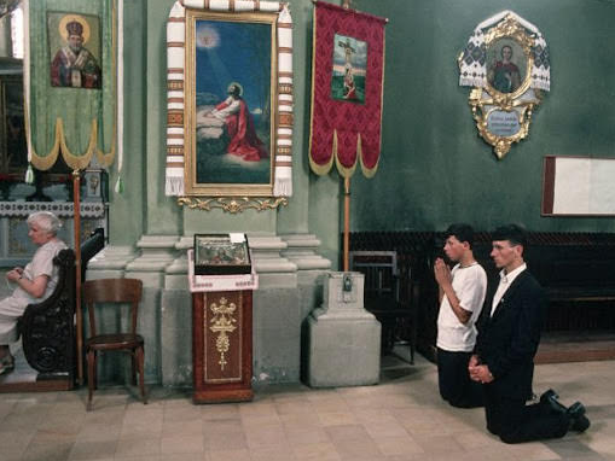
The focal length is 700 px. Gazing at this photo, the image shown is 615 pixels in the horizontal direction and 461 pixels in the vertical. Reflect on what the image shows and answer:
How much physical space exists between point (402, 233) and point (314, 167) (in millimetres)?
2358

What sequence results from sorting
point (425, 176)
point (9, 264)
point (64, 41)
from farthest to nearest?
point (9, 264)
point (425, 176)
point (64, 41)

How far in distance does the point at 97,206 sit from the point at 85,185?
1.88 ft

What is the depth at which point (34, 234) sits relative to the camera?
5.68 meters

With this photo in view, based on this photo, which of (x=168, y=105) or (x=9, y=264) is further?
(x=9, y=264)

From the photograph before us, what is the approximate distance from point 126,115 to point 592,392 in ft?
14.6

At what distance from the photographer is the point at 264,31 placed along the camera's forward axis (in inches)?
222

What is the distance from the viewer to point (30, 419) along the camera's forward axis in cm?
492

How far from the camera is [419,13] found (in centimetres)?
801

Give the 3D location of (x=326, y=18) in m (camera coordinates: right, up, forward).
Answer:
(0.16, 1.74, 5.75)

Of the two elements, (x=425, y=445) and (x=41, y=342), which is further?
(x=41, y=342)

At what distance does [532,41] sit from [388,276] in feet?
11.3

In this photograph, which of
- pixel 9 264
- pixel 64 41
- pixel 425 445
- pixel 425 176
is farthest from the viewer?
pixel 9 264

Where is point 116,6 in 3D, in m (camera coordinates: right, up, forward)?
(-1.46, 1.71, 5.41)

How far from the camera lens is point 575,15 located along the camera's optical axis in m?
8.50

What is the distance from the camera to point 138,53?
18.9 feet

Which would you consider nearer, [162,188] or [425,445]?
[425,445]

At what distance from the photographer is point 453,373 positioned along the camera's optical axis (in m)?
5.18

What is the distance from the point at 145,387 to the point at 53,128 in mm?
2111

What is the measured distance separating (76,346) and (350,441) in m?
2.46

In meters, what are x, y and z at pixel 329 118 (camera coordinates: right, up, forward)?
(0.18, 0.94, 5.86)

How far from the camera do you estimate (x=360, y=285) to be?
5750 mm

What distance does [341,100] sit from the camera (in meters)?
5.91
